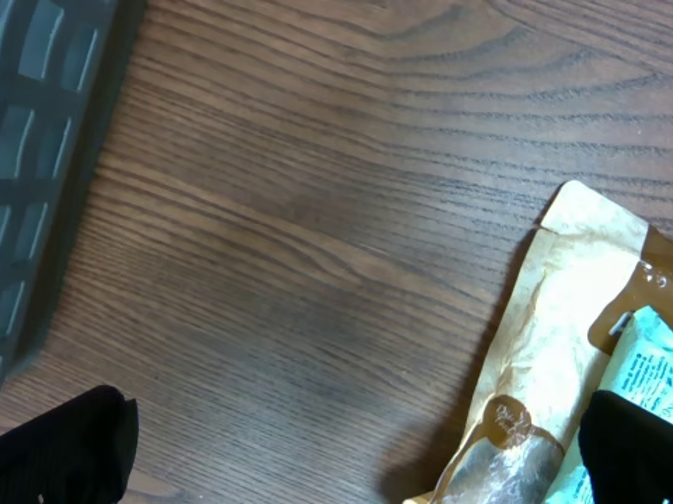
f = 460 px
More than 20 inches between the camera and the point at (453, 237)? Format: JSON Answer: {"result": false}
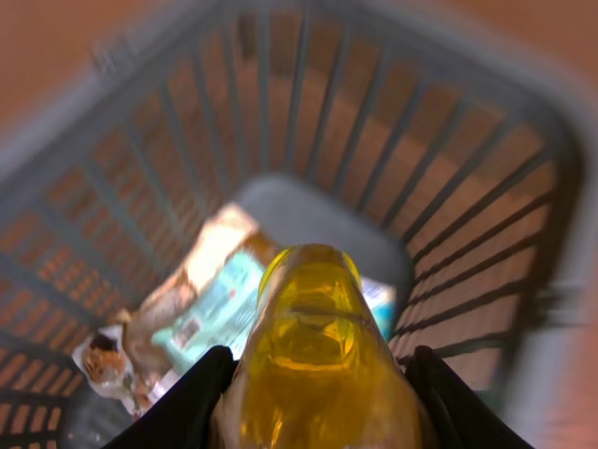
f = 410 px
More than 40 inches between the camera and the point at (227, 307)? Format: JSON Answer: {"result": false}
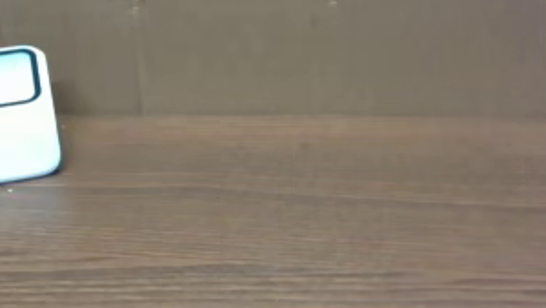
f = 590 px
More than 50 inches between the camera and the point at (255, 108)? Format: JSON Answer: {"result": false}
